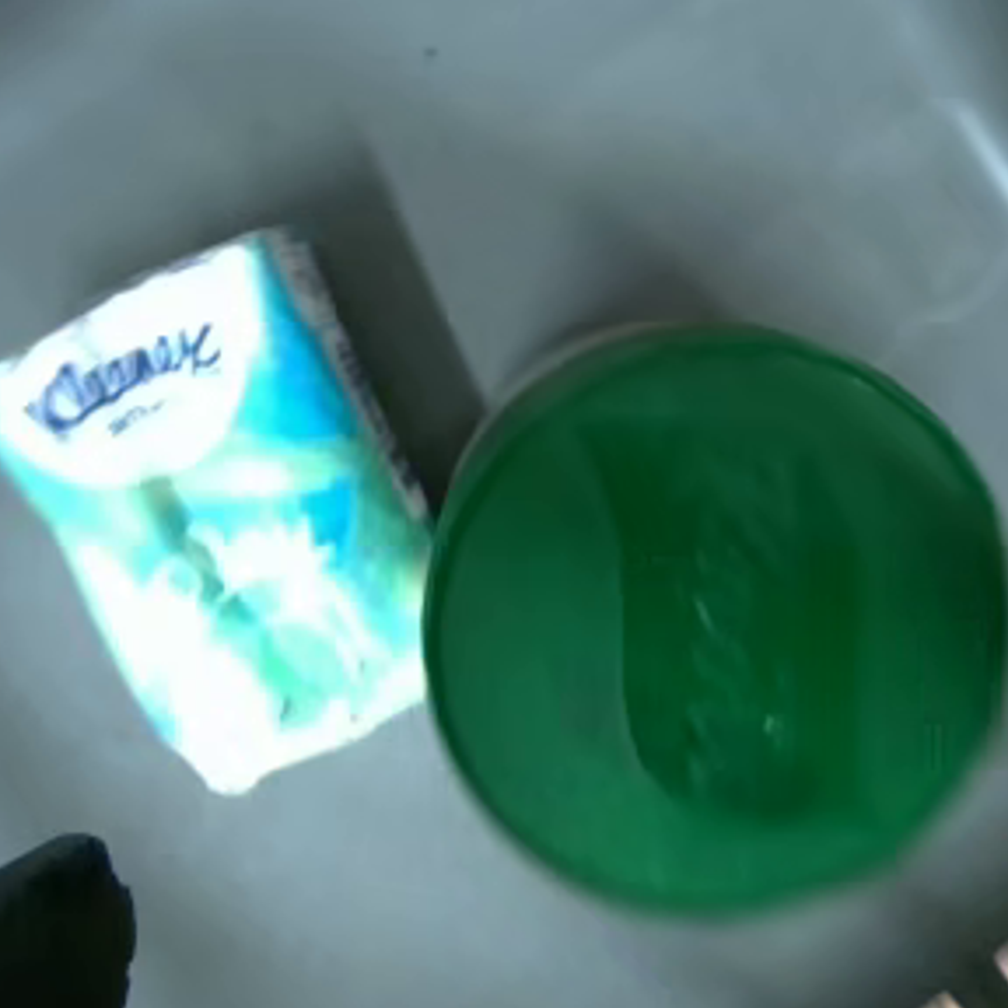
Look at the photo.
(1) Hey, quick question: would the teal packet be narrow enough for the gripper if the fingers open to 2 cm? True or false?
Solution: False.
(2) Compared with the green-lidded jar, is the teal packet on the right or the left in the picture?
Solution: Left.
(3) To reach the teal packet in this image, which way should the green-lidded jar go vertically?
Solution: Up.
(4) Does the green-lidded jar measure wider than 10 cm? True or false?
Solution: False.
